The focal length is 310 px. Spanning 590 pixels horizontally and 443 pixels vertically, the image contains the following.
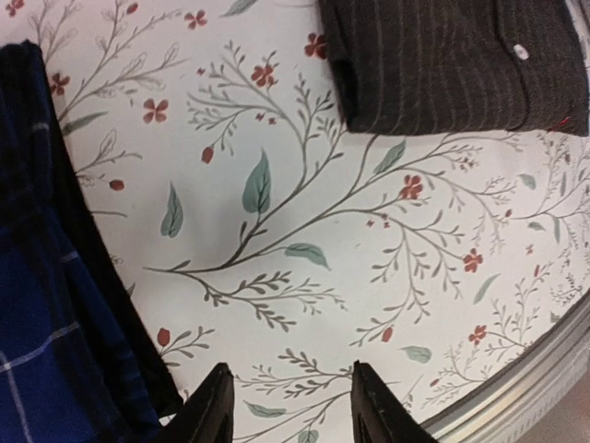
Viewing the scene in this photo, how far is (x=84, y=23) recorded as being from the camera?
126 mm

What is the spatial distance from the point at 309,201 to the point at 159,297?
9.4cm

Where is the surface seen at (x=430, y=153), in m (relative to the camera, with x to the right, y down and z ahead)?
(0.084, -0.038, 0.174)

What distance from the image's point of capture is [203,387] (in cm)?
7.5

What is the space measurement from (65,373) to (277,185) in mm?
130

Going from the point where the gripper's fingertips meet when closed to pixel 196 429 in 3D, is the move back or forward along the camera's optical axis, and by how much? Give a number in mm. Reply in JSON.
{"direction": "back", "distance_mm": 36}

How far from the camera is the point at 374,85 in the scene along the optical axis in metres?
0.124

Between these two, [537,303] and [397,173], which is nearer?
[397,173]

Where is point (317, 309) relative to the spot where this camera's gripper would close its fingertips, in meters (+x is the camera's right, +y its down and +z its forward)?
(0.014, 0.000, 0.076)

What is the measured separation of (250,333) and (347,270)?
6.4 cm

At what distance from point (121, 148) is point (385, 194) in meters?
0.144

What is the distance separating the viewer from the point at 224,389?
79 mm

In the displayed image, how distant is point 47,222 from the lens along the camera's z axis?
0.106 meters

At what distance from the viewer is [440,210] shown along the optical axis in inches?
7.07

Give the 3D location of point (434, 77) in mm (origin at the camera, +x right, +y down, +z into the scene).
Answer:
(69, -68, 132)

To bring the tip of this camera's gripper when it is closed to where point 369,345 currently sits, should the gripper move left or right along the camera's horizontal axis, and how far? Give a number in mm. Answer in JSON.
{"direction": "right", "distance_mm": 47}

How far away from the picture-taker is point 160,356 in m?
0.154

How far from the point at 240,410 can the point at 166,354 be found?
0.058 m

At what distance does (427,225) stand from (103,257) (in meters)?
0.183

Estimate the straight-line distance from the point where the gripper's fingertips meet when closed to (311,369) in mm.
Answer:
89

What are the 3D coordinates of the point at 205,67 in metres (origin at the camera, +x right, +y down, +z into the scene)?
(-0.044, -0.076, 0.144)

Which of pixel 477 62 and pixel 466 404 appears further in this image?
pixel 466 404

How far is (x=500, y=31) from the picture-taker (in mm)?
144

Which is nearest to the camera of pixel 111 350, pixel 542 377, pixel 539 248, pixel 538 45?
pixel 111 350

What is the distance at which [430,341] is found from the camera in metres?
0.190

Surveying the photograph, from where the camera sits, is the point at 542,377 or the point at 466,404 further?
the point at 542,377

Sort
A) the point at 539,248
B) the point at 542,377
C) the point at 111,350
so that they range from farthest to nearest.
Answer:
the point at 542,377
the point at 539,248
the point at 111,350
